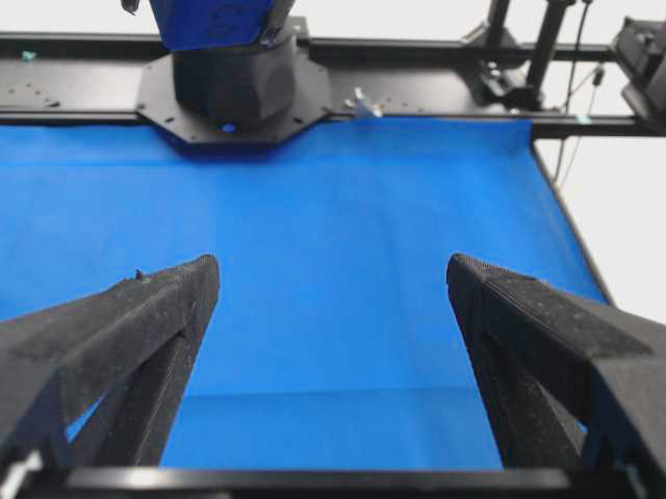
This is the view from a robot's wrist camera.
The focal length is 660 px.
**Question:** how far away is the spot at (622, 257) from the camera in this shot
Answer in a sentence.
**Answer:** Looking through the camera, the spot at (622, 257) is about 60.2 centimetres away.

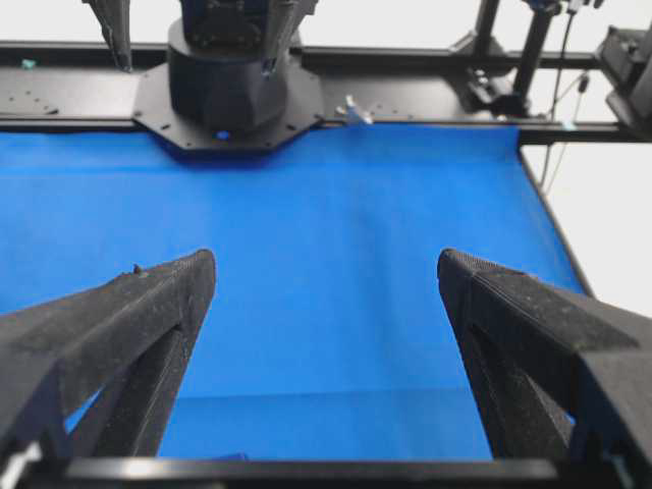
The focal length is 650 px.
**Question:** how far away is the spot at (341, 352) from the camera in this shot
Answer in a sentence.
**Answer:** Looking through the camera, the spot at (341, 352) is about 50.6 centimetres away.

